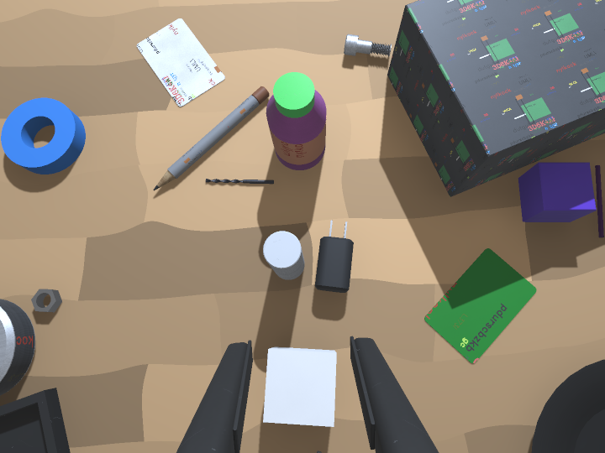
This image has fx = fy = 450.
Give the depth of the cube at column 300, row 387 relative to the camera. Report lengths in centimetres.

32.6 cm.

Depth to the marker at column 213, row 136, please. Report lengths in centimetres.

41.7 cm.

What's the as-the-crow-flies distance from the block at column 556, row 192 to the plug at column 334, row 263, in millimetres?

187 mm.

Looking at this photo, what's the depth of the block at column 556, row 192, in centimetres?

36.2 cm.

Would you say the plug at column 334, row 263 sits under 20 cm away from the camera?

No.

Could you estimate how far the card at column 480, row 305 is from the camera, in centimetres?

38.3 cm.

